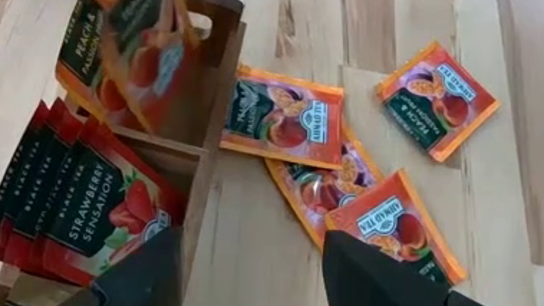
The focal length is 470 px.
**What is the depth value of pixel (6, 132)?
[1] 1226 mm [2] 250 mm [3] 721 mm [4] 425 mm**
[2]

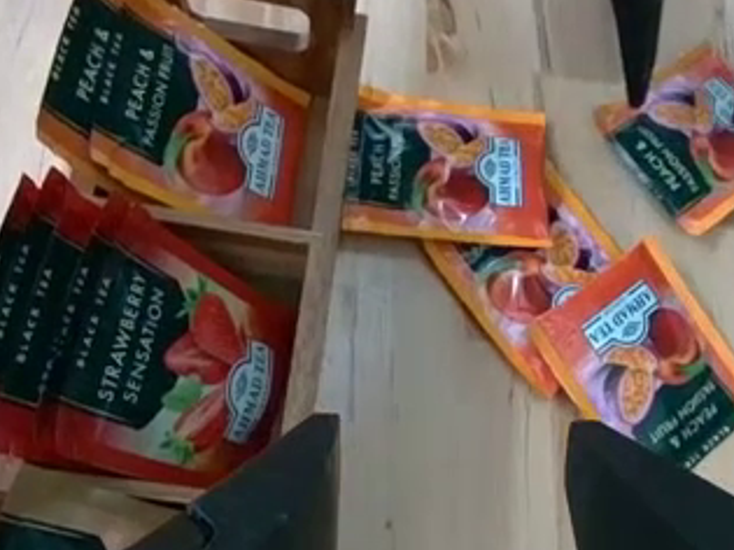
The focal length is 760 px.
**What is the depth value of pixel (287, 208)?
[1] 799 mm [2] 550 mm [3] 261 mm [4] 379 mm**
[3]

